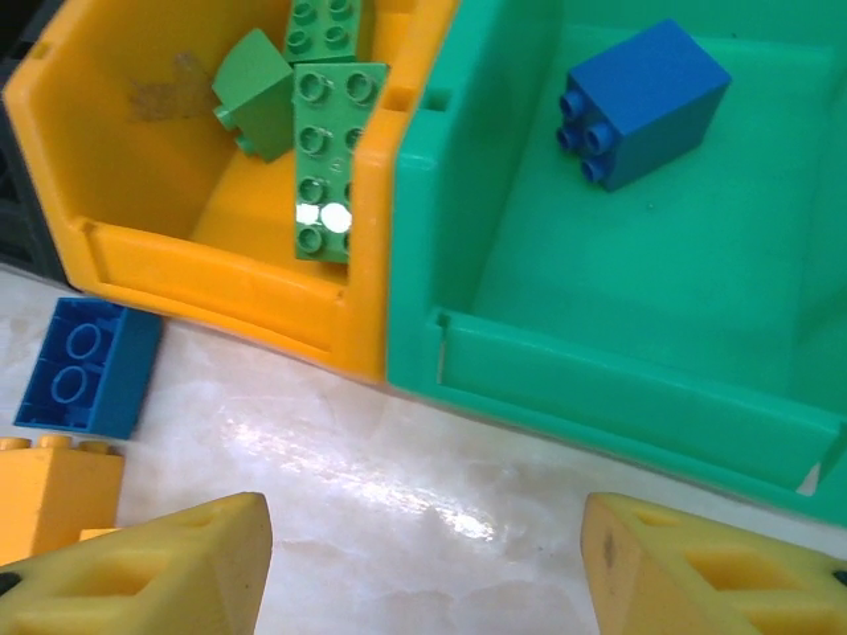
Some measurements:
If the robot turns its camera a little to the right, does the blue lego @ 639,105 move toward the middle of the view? Yes
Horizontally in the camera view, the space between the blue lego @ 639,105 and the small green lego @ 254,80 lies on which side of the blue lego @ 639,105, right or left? Left
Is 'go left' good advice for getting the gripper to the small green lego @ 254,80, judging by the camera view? Yes
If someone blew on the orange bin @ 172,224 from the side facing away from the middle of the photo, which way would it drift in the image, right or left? Right
